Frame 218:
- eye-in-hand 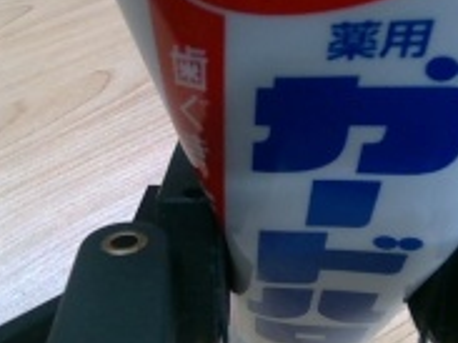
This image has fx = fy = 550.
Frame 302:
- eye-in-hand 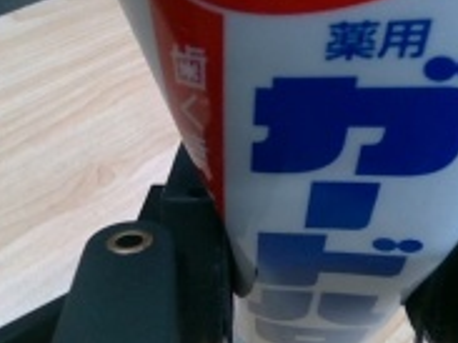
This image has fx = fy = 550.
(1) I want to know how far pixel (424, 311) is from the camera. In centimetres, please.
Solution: 8.5 cm
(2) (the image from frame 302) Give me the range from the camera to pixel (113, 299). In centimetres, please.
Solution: 6.4 cm
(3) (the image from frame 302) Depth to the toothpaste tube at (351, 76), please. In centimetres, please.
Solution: 5.0 cm
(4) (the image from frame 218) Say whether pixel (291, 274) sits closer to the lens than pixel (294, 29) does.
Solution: no
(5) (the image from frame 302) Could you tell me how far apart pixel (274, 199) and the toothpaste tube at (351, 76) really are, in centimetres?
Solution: 2.1 cm
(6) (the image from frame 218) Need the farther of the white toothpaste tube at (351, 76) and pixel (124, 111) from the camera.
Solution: pixel (124, 111)
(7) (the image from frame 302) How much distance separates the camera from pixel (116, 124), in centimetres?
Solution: 36.8 cm
